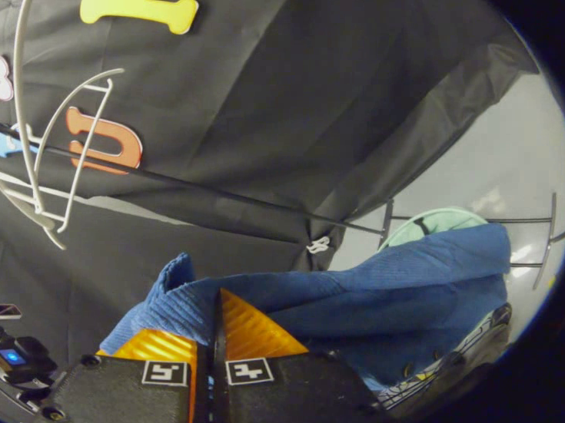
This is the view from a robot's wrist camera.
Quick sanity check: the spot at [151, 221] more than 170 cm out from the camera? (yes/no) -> No.
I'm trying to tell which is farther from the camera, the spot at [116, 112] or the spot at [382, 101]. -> The spot at [382, 101].
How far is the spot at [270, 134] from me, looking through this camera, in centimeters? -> 65.2 cm.
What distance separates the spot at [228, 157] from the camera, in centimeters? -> 68.5 cm.
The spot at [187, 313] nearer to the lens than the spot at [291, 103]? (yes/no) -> Yes.
